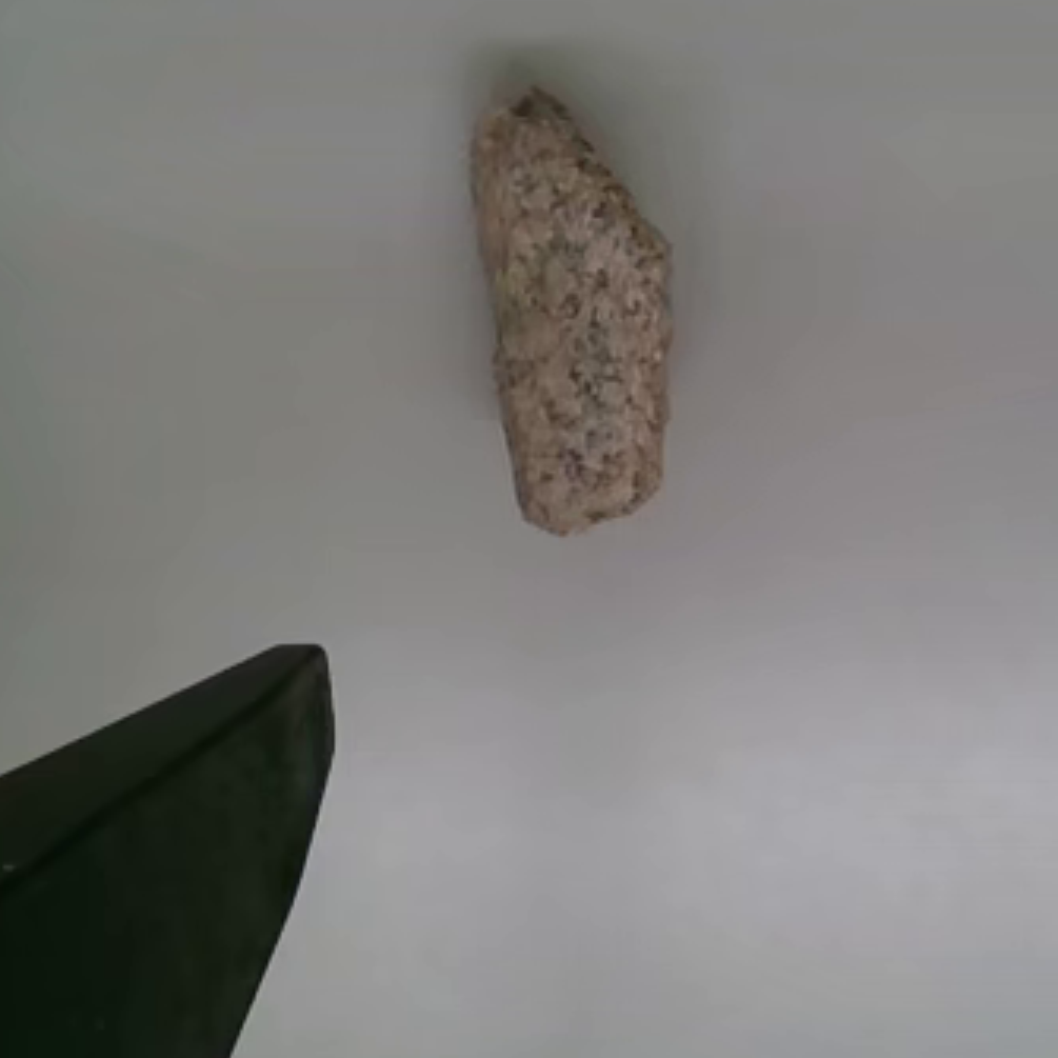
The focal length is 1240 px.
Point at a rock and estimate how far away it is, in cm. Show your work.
Position in the image: (579, 266)
Opposite edges: (556, 102), (607, 516)
Size in pixels = sqrt((607 - 556)^2 + (516 - 102)^2) = 417 px
Real size ≈ 6.7 cm
Distance from the camera = focal length * real size / size in pixels = 1240 * 6.7 / 417 = 19.9 cm
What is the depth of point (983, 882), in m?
0.257
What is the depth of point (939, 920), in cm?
25.9
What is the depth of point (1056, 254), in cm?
22.3
